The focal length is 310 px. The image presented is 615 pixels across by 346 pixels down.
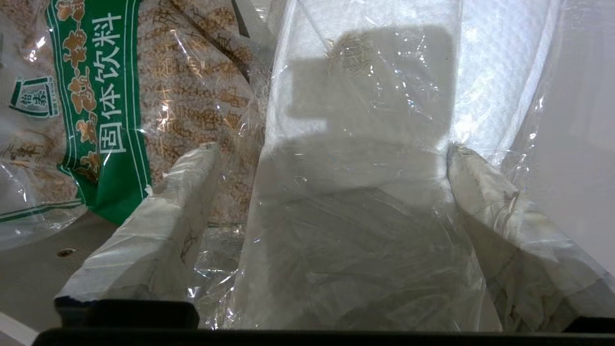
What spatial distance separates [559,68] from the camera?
162 millimetres

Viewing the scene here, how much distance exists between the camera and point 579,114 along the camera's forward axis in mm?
164

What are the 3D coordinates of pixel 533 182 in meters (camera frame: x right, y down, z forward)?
(0.134, 0.005, 0.184)

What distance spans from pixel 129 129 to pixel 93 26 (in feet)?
0.20

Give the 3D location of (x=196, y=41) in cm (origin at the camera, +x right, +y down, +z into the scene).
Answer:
(-6.1, -7.2, 16.6)

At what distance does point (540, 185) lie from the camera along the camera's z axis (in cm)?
18.3

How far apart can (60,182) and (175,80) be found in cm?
9.7

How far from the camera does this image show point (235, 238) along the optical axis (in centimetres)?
18.1

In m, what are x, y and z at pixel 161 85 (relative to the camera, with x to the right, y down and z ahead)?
(-0.081, -0.048, 0.168)

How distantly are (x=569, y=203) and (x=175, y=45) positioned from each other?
0.787 feet

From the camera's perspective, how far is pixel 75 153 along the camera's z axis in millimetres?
184

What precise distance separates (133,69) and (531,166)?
23.4cm

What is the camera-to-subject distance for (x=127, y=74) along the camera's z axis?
169mm

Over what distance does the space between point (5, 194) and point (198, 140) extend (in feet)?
0.39

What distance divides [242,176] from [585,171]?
19.2 cm

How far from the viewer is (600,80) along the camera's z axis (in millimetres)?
156

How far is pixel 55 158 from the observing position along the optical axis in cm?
18.5

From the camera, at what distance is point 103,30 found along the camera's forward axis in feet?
0.56
